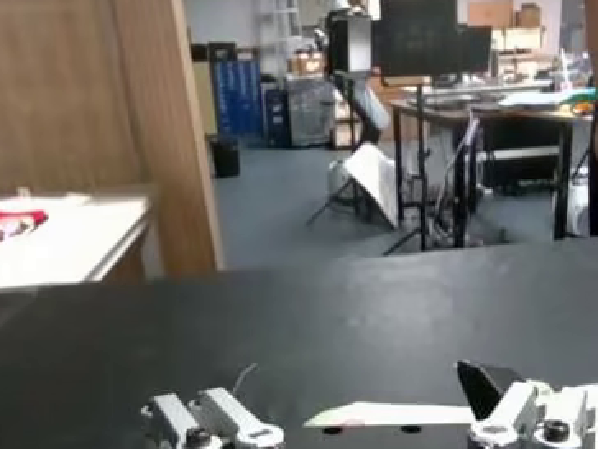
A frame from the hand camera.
- camera range to the surface at (120, 436) (centimeters): 36.9
- the surface at (124, 410) to the surface at (564, 270) straight line (centimeters): 44.3
- camera range to the surface at (197, 10) (centimeters): 744.5
